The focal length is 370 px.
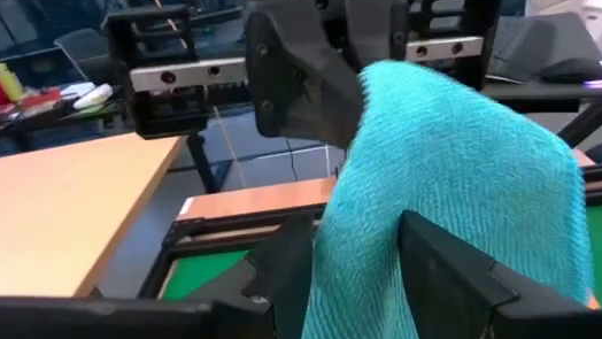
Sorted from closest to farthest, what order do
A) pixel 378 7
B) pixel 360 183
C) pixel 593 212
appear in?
pixel 360 183, pixel 378 7, pixel 593 212

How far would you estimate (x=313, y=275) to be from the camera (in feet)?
0.33

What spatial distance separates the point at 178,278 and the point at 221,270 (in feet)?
0.22

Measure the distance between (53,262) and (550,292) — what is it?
2.474ft

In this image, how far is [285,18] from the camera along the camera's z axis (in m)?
0.15

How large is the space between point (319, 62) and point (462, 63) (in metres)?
0.09

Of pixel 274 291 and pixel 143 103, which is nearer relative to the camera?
pixel 274 291

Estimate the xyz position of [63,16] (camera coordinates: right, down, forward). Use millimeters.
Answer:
(-1844, -1190, 2919)

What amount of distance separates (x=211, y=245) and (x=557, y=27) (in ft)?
3.24

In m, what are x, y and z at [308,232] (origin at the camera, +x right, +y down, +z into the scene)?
(0.002, 0.016, 0.093)

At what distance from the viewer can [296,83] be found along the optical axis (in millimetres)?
162

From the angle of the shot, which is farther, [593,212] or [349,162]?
[593,212]

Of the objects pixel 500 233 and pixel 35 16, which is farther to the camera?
pixel 35 16

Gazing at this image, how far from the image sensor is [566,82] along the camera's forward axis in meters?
0.71

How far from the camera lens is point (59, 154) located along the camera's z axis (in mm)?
1083

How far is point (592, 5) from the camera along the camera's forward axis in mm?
2495

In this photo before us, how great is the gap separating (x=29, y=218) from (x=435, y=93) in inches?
36.13

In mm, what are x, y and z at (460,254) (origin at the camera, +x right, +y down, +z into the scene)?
(33, 17, 75)

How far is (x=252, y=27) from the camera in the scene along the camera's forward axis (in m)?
0.15

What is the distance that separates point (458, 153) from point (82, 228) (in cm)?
76.8

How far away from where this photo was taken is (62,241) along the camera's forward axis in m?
0.69

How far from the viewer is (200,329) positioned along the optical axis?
35 millimetres

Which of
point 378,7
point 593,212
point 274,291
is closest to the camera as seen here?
point 274,291
